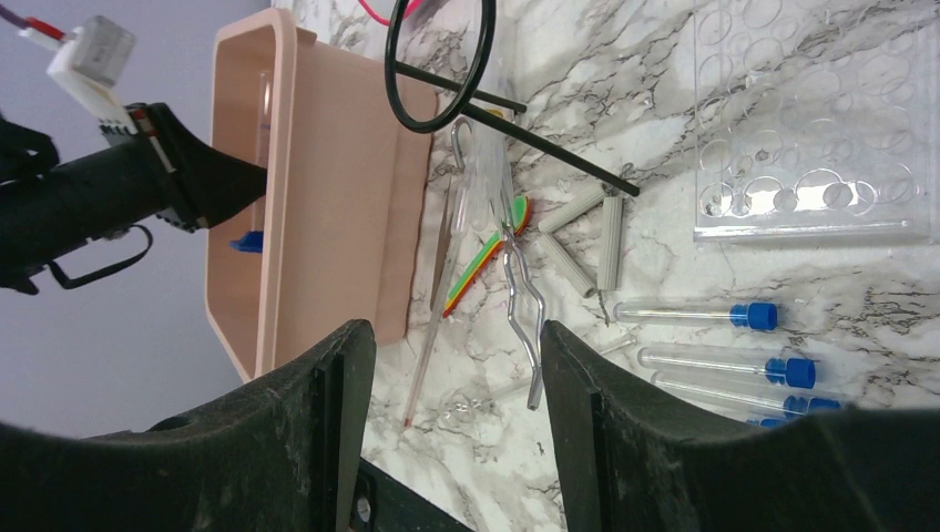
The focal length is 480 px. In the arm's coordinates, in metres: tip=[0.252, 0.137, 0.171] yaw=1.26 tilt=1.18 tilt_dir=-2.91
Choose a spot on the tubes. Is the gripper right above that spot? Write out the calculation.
Tubes: at (687, 315)
Going straight down, the gripper lands at: (703, 311)
Offset right in the picture ≈ -0.009 m
Offset up in the picture ≈ -0.003 m
Picture right, in the arm's axes = (cos(yaw), sin(yaw)) = (cos(1.26), sin(1.26)) = (0.306, 0.952)
Picture up, in the arm's axes = (-sin(yaw), cos(yaw)) = (-0.952, 0.306)
Move = offset right × picture right + offset up × picture up = -0.009 × (0.306, 0.952) + (-0.003) × (-0.952, 0.306) = (0.000, -0.009) m
Target = tip + move = (0.252, 0.137) + (0.000, -0.009) = (0.252, 0.128) m
Distance to move = √(0.000² + (-0.009)²) = 0.009 m
Lined up (within 0.02 m)? 0.009 < 0.02, so yes
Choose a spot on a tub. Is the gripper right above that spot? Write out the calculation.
Tub: at (333, 188)
Going straight down, the gripper lands at: (703, 311)
Offset right in the picture ≈ -0.234 m
Offset up in the picture ≈ 0.090 m
Picture right, in the arm's axes = (cos(yaw), sin(yaw)) = (cos(1.26), sin(1.26)) = (0.306, 0.952)
Picture up, in the arm's axes = (-sin(yaw), cos(yaw)) = (-0.952, 0.306)
Move = offset right × picture right + offset up × picture up = -0.234 × (0.306, 0.952) + 0.090 × (-0.952, 0.306) = (-0.157, -0.195) m
Target = tip + move = (0.252, 0.137) + (-0.157, -0.195) = (0.095, -0.058) m
Distance to move = √((-0.157)² + (-0.195)²) = 0.250 m
Lined up (within 0.02 m)? 0.250 ≥ 0.02, so no
